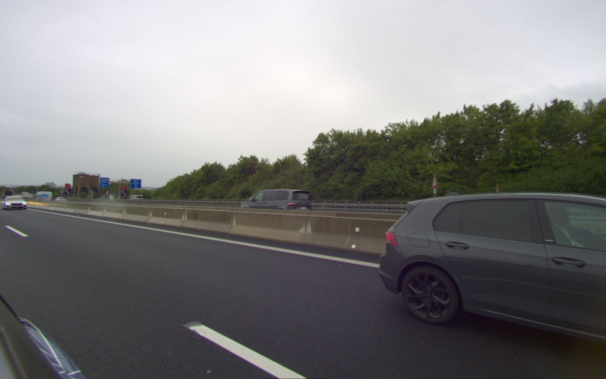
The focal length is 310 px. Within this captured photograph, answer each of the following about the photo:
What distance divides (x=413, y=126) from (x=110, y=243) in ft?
161

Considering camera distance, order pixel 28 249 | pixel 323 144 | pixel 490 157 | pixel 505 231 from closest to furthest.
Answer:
pixel 505 231 < pixel 28 249 < pixel 490 157 < pixel 323 144

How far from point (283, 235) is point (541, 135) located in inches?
1847

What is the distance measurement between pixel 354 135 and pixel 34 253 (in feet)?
180

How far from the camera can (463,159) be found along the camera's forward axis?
138 feet

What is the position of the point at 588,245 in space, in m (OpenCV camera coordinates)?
(2.45, 0.47, 2.66)

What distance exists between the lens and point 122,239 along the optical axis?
34.6ft

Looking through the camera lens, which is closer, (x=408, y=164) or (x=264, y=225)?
(x=264, y=225)

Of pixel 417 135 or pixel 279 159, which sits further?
pixel 279 159

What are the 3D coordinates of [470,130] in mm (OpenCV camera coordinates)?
(23461, -7696, 42894)

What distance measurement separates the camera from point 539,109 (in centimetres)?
4652

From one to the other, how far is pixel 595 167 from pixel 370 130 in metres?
30.9

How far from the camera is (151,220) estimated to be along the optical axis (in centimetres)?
1571

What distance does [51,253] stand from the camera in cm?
811

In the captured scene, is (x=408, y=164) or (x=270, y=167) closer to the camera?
(x=408, y=164)

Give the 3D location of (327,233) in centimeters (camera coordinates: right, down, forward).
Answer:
(77, 116, 843)

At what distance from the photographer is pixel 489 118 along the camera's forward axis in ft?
153

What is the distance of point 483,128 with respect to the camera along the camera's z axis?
41.9 m

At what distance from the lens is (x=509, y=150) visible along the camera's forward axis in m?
39.3

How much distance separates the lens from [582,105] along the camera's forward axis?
44359mm

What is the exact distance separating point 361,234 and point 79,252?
7.23 m

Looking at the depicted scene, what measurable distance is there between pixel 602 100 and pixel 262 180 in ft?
197

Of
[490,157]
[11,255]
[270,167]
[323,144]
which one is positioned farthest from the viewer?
[270,167]
